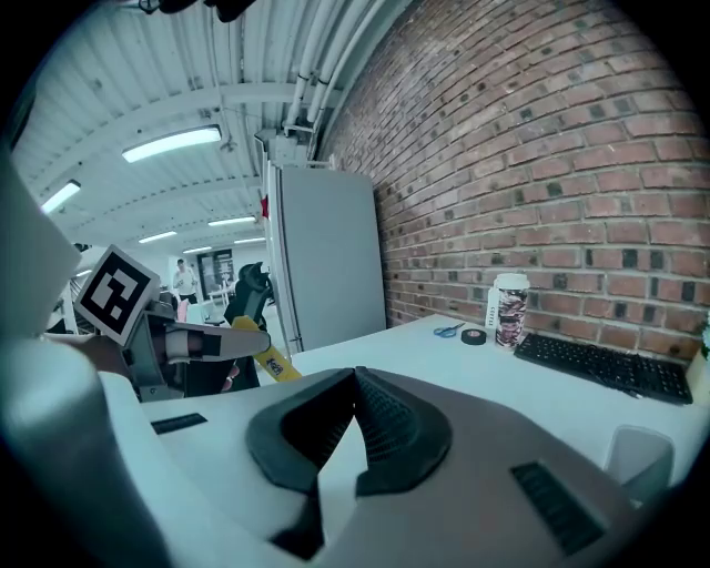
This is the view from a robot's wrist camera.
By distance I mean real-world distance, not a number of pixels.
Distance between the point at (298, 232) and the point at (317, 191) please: Roughly 0.223 m.
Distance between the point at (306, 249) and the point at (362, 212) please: Roughly 0.349 m.
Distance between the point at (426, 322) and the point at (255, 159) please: Roughly 3.191 m.
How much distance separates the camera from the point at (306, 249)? Roughly 0.725 m.
